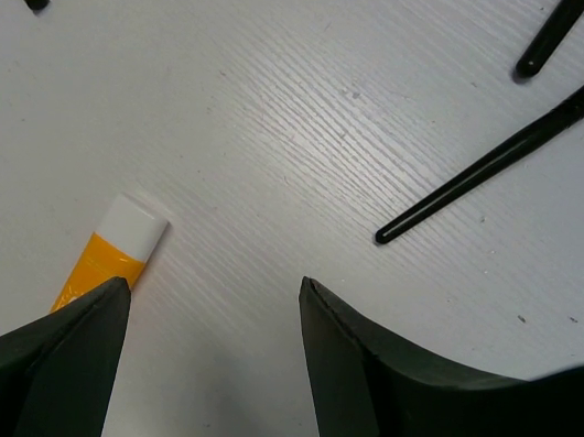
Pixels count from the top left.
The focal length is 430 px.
Question: Bucketing x into two bins where bin 0 is the right half, which does the orange white-capped tube fall in, column 0 or column 1?
Answer: Column 1.

Question: Which side, left or right, should the arm veer to avoid clipping the orange white-capped tube?
Answer: Right.

